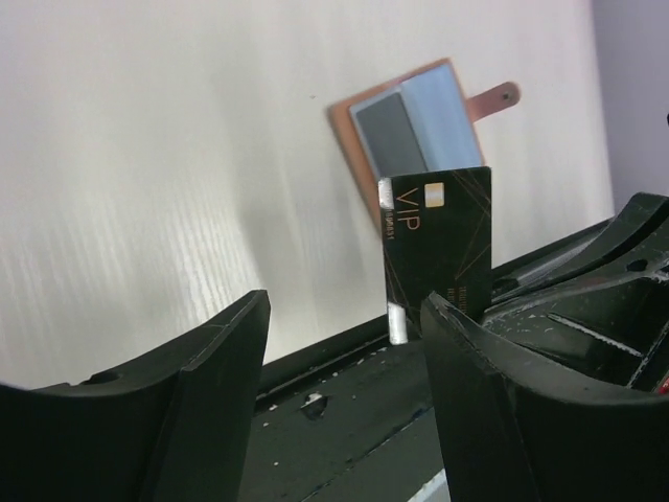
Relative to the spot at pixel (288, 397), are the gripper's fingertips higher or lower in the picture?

Higher

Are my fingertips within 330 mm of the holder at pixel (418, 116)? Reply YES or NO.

YES

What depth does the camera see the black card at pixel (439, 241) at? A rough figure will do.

191 mm

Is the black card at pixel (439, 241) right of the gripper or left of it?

Right

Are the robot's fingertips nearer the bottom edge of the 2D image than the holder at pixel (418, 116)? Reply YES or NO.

YES

